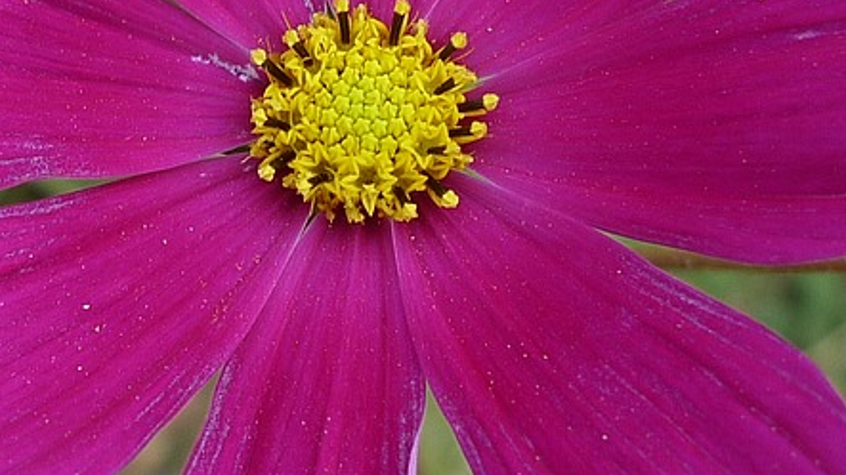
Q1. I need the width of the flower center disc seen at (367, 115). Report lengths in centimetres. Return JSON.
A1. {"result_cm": 1.3}

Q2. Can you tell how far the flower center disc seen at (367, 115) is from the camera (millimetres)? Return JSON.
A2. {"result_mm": 143}

